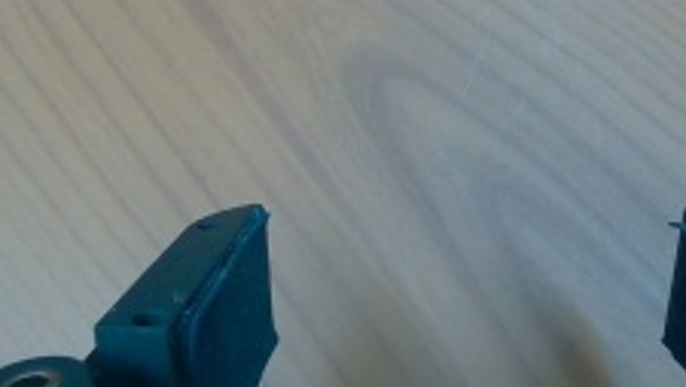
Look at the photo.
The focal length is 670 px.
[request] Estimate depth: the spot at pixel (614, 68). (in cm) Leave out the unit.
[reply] 13.8
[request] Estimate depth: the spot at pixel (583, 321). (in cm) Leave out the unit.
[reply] 12.1
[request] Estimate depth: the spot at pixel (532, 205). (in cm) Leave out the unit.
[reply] 13.0
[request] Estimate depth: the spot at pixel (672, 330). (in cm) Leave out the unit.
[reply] 11.3
